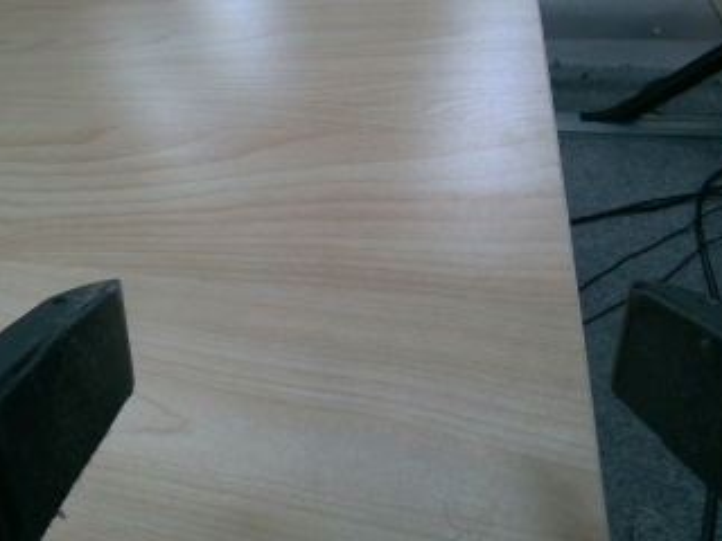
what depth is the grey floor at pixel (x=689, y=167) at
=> About 128.2 centimeters from the camera.
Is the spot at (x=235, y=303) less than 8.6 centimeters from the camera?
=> Nope.
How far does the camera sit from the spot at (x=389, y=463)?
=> It's about 12.1 centimeters away.
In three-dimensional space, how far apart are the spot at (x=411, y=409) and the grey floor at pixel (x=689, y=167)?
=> They're about 144.0 centimeters apart.
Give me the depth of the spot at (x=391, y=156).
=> About 20.0 centimeters.
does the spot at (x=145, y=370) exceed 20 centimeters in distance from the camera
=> Nope.
